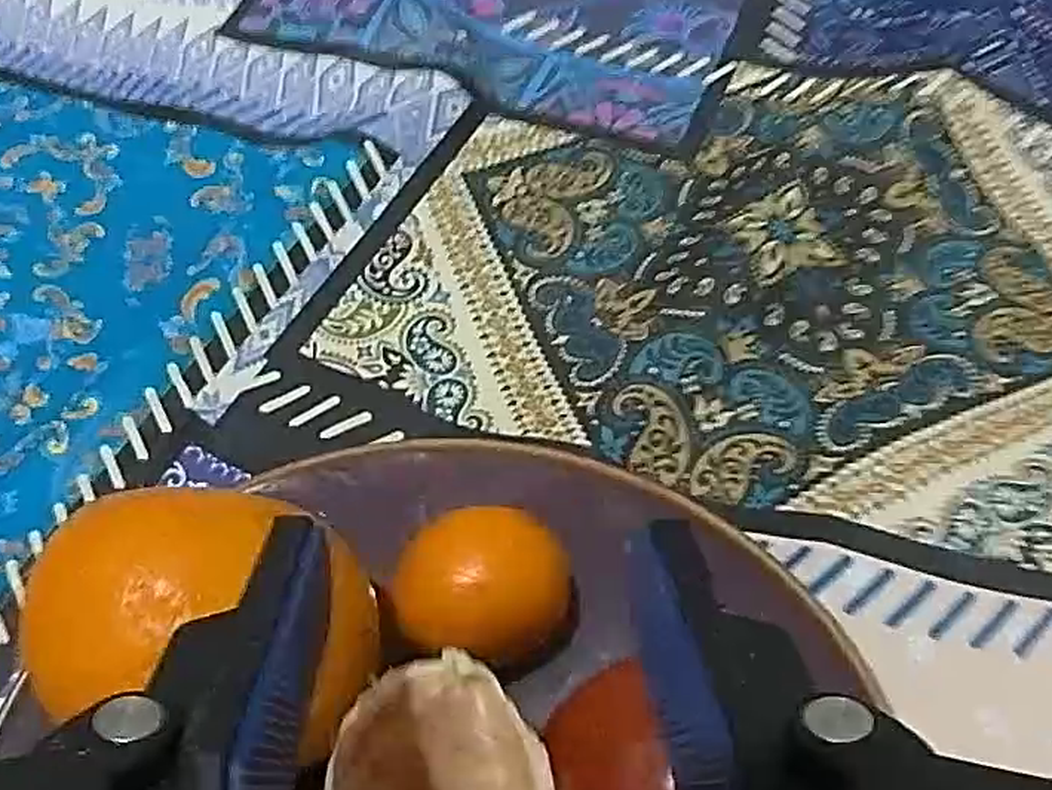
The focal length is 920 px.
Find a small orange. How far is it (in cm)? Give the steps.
Pixel: (484, 581)
Opposite edges: (395, 567), (572, 599)
Size in pixels = sqrt((572 - 395)^2 + (599 - 567)^2) = 180 px
Physical size ≈ 3.4 cm
Depth = focal length * physical size / size in pixels = 920 * 3.4 / 180 = 17.4 cm
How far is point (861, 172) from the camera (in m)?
0.264
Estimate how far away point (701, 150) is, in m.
0.289
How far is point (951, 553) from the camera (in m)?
0.181
